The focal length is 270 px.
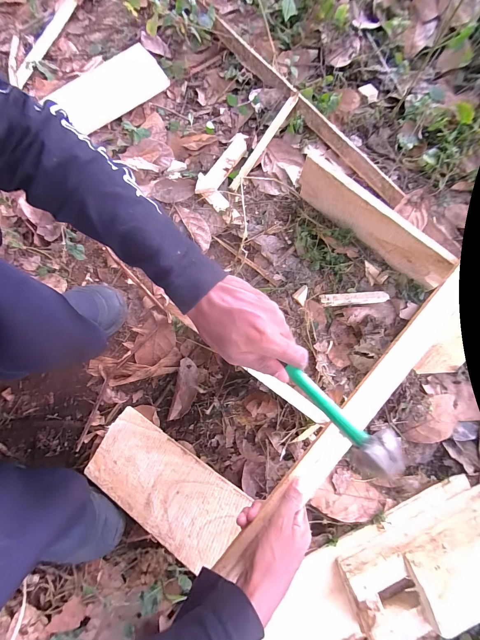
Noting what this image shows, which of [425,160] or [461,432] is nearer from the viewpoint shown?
[461,432]

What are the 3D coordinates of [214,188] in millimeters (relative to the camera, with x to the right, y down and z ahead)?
(-52, -268, 557)

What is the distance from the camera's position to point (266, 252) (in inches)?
20.77

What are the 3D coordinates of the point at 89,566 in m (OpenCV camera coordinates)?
(-0.234, 0.382, 0.423)

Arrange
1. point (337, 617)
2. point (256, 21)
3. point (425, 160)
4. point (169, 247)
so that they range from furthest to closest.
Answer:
point (256, 21) > point (425, 160) > point (337, 617) > point (169, 247)

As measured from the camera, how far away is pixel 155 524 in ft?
1.341

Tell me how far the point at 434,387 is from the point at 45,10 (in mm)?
1203

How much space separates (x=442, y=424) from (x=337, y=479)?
200mm

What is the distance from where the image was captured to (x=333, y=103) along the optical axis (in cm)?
55.7

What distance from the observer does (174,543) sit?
39.9cm

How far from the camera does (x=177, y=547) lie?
1.303ft

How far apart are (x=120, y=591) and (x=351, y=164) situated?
84.2cm

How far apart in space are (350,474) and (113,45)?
104.7 cm

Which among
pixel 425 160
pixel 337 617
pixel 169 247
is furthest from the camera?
pixel 425 160

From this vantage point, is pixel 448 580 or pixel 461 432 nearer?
pixel 448 580

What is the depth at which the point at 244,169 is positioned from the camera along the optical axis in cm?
56.4

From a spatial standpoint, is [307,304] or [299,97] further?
[299,97]

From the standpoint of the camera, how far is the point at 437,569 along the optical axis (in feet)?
1.160

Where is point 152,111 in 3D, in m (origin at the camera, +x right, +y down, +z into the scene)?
(-0.194, -0.463, 0.605)

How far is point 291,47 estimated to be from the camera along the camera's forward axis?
65.0cm

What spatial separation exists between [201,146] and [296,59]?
29.7 cm

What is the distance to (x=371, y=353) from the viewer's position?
1.558 ft

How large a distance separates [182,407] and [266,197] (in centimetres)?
44.4
